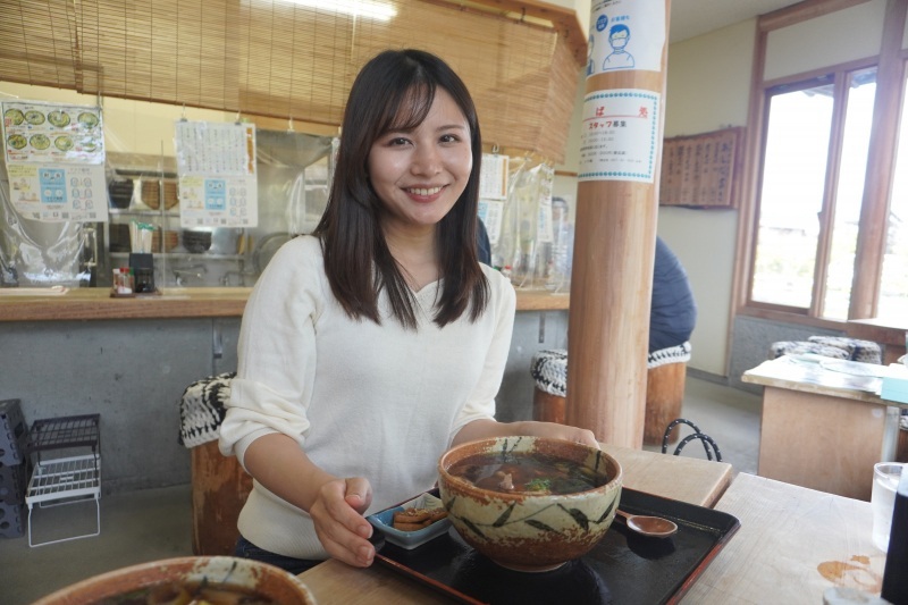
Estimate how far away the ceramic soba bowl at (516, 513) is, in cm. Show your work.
Endpoints: (439, 492), (621, 492)
Real size: about 20.1 cm
Size in pixels = 621 - 439 = 182 px
Focal length: about 580 px
Distance = focal length * real size / size in pixels = 580 * 20.1 / 182 = 64.1 cm
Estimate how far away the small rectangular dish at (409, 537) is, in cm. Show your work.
Endpoints: (373, 531), (441, 503)
Real size: about 9.8 cm
Size in pixels = sqrt((441 - 373)^2 + (531 - 503)^2) = 74 px
Distance = focal length * real size / size in pixels = 580 * 9.8 / 74 = 76.8 cm
